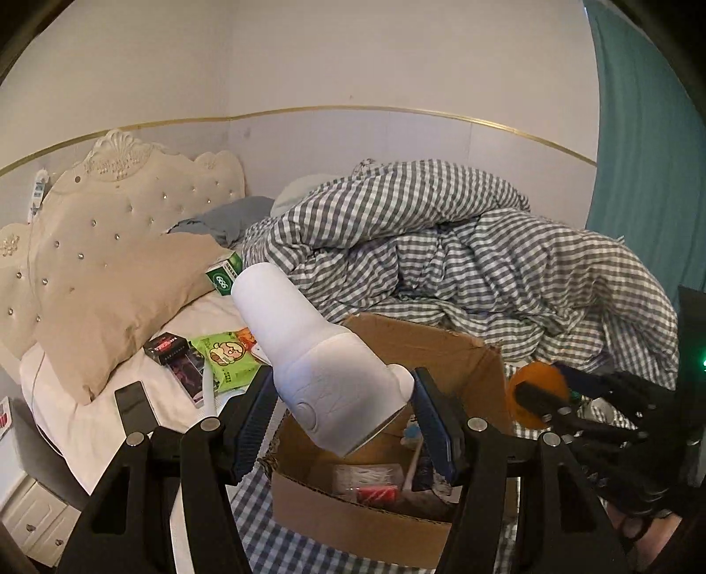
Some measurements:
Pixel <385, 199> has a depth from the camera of 43.7cm.
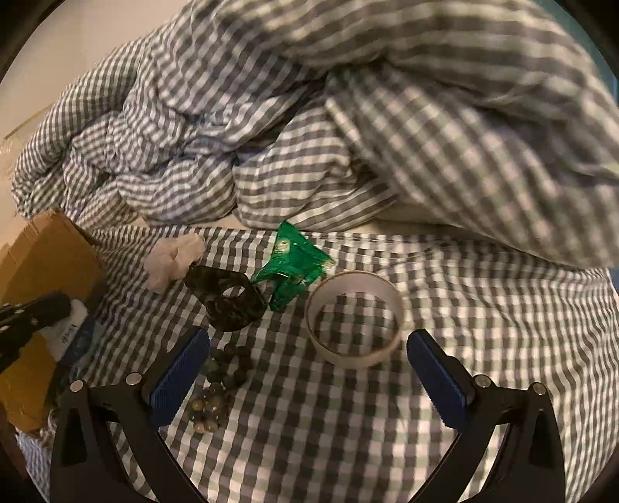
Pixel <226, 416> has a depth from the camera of 15.6cm.
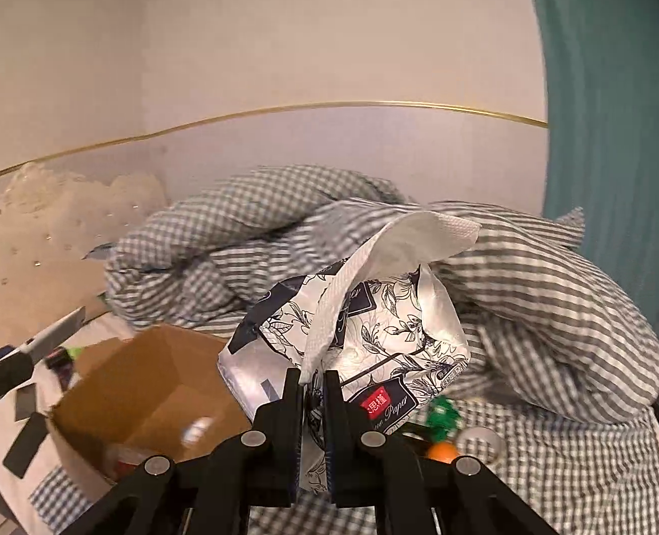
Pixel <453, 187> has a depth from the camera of 121.6cm.
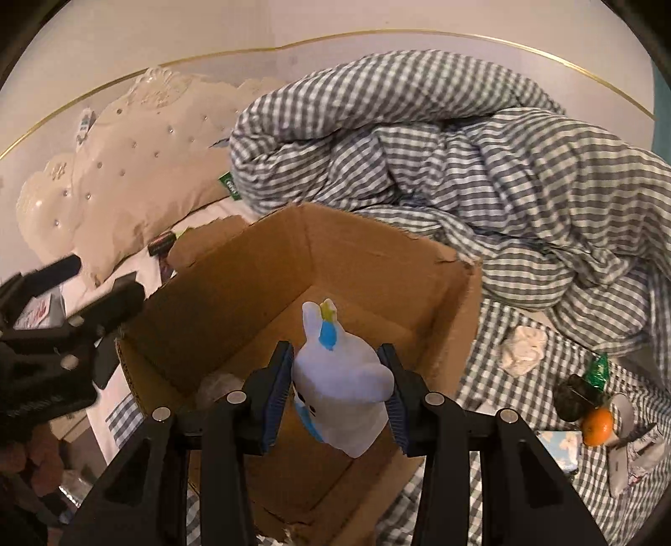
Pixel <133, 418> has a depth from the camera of 24.1cm.
